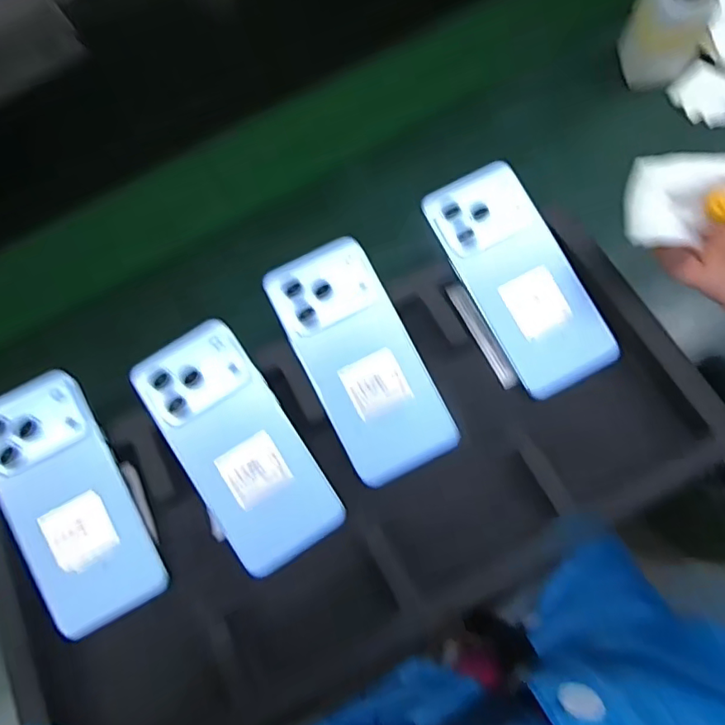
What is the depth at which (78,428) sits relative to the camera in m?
0.36

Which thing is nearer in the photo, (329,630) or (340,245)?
(340,245)

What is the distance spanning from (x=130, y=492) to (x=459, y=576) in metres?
0.22

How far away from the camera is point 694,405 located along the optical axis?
349mm

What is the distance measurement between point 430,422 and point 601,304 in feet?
0.49

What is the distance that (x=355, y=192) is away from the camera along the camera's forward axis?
0.59 meters

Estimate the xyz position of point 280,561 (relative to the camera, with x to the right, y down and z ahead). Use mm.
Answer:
(-53, 129, 347)

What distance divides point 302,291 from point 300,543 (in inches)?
6.78

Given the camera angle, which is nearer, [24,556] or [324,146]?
[24,556]

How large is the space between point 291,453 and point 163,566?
0.363ft

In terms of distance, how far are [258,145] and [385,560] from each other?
1.491 ft

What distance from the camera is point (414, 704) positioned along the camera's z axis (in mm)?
453

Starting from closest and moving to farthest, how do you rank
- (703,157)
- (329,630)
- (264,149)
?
(703,157)
(329,630)
(264,149)

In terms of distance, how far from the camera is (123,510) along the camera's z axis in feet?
1.17

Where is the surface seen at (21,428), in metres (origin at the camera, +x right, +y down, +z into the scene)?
(-0.228, 0.044, 0.357)

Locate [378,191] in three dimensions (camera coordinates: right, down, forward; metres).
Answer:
(0.018, -0.189, 0.591)

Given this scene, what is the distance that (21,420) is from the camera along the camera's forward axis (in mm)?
359

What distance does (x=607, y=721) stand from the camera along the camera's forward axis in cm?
25.2

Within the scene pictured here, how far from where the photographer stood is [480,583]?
0.32 metres

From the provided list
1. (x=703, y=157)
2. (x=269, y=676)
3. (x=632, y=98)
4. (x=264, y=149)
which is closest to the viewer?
(x=703, y=157)

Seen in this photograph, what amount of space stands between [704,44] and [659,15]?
0.243ft

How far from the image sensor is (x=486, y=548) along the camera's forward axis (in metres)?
0.33

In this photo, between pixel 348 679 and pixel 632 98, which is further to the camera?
pixel 632 98
